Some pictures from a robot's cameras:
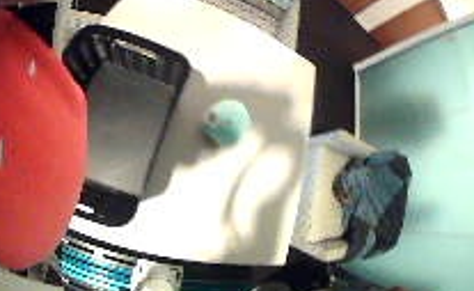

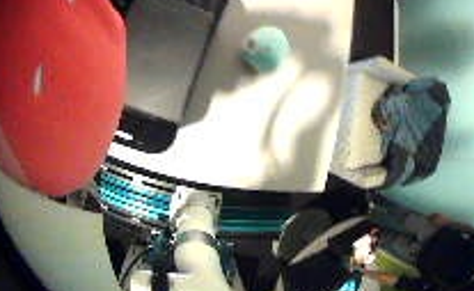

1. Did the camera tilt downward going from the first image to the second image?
Yes
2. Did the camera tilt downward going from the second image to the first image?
No
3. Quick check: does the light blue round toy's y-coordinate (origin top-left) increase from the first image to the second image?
No
